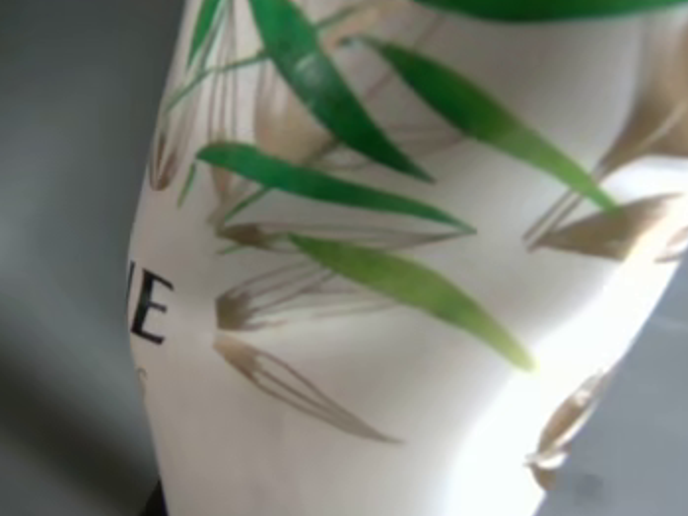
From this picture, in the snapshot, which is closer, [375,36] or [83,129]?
[375,36]

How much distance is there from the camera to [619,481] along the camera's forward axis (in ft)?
0.45

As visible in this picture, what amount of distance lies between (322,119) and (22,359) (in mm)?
92

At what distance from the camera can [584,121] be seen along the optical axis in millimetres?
91

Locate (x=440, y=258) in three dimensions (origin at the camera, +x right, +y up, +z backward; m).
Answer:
(0.013, 0.000, -0.089)

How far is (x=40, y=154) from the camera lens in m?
0.13

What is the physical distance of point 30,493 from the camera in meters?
0.15

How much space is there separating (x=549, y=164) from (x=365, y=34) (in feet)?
0.10

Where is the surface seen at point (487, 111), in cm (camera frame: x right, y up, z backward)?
(2.0, 2.0, -8.9)

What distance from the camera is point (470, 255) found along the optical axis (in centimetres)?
9.0

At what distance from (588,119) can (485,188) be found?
0.02 metres

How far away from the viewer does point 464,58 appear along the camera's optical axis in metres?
0.09

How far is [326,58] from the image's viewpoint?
0.09m

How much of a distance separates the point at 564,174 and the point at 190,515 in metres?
0.07

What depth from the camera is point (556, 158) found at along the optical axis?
0.09 meters

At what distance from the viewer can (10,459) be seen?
144 mm

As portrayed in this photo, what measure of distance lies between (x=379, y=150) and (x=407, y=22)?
0.060ft

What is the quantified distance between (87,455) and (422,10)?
0.12 metres

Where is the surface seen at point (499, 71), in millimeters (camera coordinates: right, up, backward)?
(21, 26, -89)
